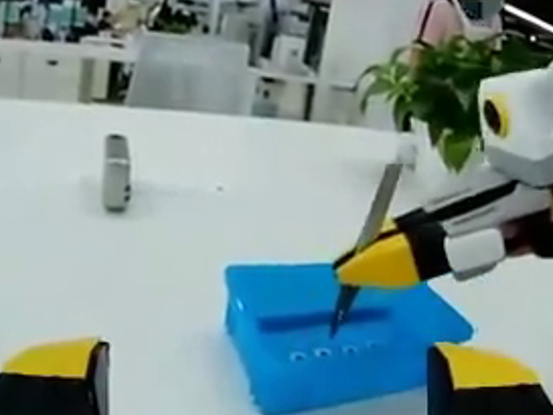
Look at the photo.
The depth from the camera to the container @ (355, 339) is 0.354 meters.
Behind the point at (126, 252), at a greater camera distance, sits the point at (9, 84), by 1.716 meters.
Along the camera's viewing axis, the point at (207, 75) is 1.629 meters out.
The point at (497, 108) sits 0.227 meters from the camera.
